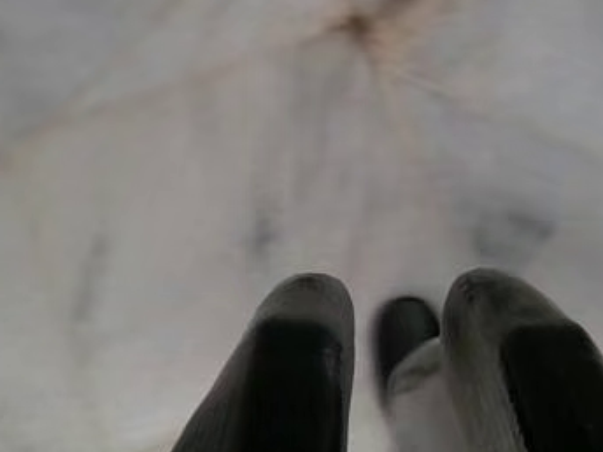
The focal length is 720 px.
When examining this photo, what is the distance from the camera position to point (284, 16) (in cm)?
67.8

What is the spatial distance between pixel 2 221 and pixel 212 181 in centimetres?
21.1

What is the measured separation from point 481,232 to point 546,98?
0.136m

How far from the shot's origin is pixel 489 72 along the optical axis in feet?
2.140

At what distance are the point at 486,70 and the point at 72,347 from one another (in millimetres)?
472

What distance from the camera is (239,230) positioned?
677mm

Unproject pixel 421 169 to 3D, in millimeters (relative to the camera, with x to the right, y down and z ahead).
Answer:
(112, -52, 657)

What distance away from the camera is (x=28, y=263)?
2.306 feet

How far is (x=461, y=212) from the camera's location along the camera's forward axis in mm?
651

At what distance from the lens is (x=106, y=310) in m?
0.692

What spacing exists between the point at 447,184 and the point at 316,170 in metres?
0.123

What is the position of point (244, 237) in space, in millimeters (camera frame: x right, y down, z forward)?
(-53, 11, 676)

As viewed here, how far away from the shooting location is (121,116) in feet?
2.279

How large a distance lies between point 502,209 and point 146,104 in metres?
0.349

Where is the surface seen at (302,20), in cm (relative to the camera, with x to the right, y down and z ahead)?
(0.2, -19.3, 67.6)

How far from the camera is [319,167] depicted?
26.34 inches

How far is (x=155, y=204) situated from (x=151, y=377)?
166mm

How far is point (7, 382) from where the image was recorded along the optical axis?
70.3 cm
